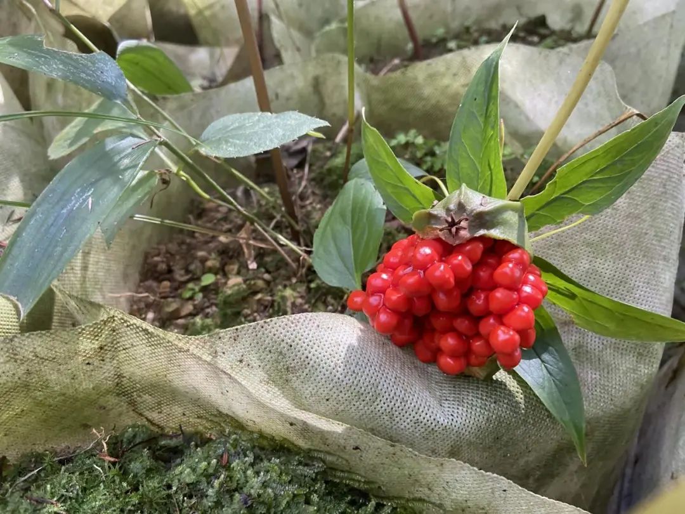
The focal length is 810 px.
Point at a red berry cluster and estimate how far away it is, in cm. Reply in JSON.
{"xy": [454, 300], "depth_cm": 23.1}
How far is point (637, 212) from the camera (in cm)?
28.0
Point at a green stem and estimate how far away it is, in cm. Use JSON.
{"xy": [559, 230], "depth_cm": 26.8}
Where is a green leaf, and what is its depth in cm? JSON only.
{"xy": [479, 133], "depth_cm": 24.3}
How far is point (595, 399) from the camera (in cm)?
27.3
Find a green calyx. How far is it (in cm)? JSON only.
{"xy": [472, 219], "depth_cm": 22.2}
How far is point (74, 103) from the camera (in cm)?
31.5
